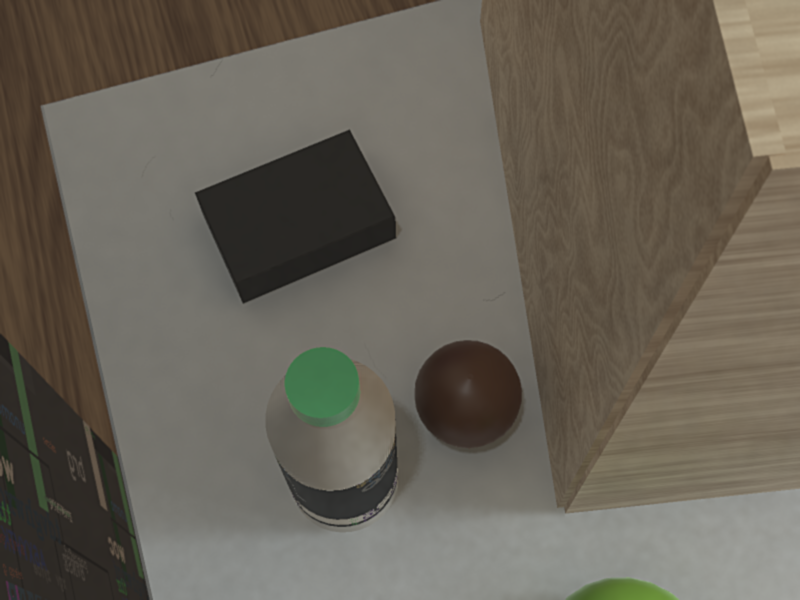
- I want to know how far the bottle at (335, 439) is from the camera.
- about 47.1 cm
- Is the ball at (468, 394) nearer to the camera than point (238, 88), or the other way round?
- the ball at (468, 394)
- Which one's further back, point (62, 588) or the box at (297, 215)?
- point (62, 588)
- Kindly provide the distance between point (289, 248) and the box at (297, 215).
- about 2.1 cm
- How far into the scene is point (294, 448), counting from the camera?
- about 48.1 cm
